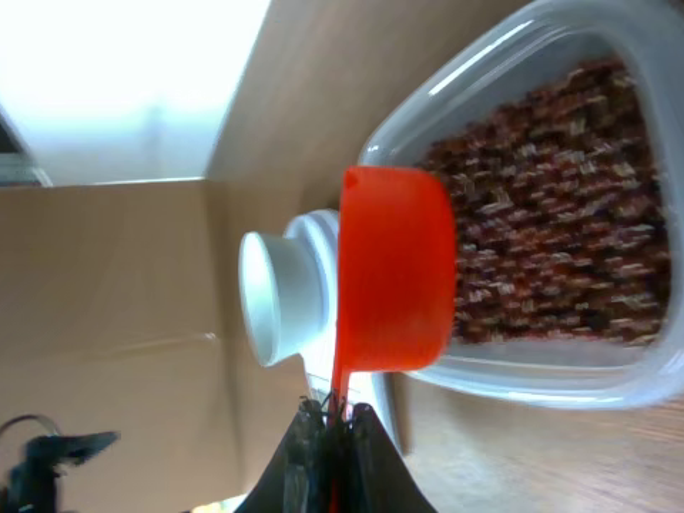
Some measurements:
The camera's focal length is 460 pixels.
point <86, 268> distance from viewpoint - 43.3 in
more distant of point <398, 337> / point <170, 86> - point <170, 86>
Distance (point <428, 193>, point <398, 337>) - 1.4 in
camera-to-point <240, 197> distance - 32.9 in
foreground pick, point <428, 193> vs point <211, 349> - point <428, 193>
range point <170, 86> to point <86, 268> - 22.4 in
